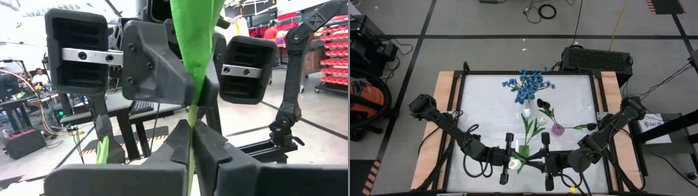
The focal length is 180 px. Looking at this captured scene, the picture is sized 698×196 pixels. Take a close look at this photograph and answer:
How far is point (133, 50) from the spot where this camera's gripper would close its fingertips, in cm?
6.6

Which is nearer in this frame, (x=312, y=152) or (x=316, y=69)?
(x=312, y=152)

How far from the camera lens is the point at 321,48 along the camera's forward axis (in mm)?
3228

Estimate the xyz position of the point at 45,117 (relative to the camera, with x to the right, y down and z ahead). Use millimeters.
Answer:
(-2879, 402, 3865)

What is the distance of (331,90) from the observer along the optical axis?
2960mm

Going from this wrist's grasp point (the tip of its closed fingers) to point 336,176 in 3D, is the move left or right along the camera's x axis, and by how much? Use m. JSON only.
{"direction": "right", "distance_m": 0.021}

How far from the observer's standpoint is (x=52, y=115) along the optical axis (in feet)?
13.17

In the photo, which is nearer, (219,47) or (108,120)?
(219,47)

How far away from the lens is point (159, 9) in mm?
156

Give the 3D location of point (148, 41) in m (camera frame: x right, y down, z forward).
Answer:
(-0.018, -0.039, 0.117)

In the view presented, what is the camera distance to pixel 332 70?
2991 mm

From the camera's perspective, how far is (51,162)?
2.65 m

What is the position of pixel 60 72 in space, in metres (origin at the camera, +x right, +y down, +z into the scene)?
(-0.088, -0.021, 0.133)

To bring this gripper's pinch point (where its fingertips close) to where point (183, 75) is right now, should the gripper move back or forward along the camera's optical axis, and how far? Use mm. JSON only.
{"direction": "back", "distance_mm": 21}

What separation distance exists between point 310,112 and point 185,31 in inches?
122.69

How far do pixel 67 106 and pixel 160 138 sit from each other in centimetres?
154.3

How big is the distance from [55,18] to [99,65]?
0.130 feet

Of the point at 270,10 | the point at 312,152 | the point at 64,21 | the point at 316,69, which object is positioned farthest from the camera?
the point at 270,10

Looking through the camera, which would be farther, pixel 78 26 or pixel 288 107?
pixel 288 107

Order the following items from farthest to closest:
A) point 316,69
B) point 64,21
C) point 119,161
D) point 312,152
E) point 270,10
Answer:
point 270,10 > point 316,69 > point 312,152 > point 119,161 > point 64,21

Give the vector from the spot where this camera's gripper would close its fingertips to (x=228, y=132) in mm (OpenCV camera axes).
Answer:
(730, 437, 2338)

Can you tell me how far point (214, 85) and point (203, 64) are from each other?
0.01 meters

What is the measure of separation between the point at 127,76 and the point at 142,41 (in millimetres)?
27

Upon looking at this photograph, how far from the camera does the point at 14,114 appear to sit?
335.1cm

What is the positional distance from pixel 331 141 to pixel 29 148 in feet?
14.76

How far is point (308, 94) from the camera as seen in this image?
124.92 inches

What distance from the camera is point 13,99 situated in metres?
3.39
